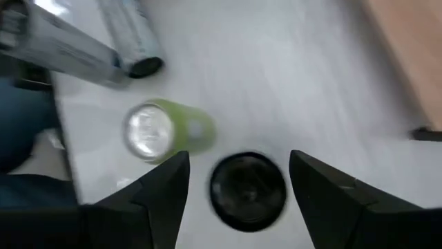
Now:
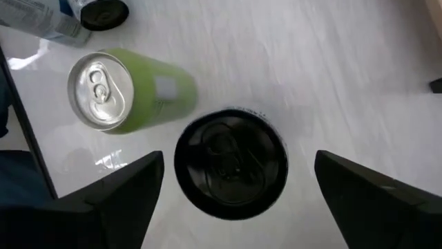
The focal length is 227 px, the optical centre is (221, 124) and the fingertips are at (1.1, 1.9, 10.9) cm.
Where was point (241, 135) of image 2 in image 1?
[254, 170]
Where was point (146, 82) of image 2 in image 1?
[180, 125]
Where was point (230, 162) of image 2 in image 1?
[245, 187]
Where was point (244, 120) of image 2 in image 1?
[257, 159]
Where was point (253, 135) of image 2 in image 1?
[263, 170]
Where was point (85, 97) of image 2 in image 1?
[135, 135]
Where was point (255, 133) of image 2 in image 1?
[265, 169]
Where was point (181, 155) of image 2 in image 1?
[211, 183]
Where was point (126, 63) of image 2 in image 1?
[168, 112]
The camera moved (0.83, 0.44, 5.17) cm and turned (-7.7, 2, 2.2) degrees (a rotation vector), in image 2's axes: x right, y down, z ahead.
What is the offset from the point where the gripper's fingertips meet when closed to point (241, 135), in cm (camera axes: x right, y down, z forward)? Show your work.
Match in image 1: (254, 170)
Lens distortion: small
With the camera's turn undone = (254, 170) rotated by (7.7, -2, -2.2) degrees = (247, 138)
Parallax in x = 247 - 241 = 6 px, too small to triangulate
Depth: about 10.6 cm
Right of the camera = (x - centre x) * depth / focal length = (241 - 221) * 10.6 / 227 = 0.9 cm
Down from the camera = (y - centre y) * depth / focal length = (135 - 124) * 10.6 / 227 = 0.5 cm
Offset = (right, down, depth) - fingertips = (0.9, 0.5, 10.6) - (1.1, 1.9, 10.9) = (-0.2, -1.4, -0.3) cm
Would closing now pinch that exact spot? maybe
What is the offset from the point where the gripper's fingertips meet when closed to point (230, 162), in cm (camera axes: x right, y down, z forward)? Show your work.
Match in image 1: (245, 187)
Lens distortion: small
With the camera's turn undone = (245, 187) rotated by (7.7, -2, -2.2) degrees = (238, 154)
Parallax in x = 238 - 230 = 8 px, too small to triangulate
Depth: about 10.8 cm
Right of the camera = (x - centre x) * depth / focal length = (230 - 221) * 10.8 / 227 = 0.4 cm
Down from the camera = (y - centre y) * depth / focal length = (162 - 124) * 10.8 / 227 = 1.8 cm
Offset = (right, down, depth) - fingertips = (0.4, 1.8, 10.8) - (1.1, 1.9, 10.9) = (-0.7, -0.1, -0.1) cm
Would closing now pinch that exact spot? yes
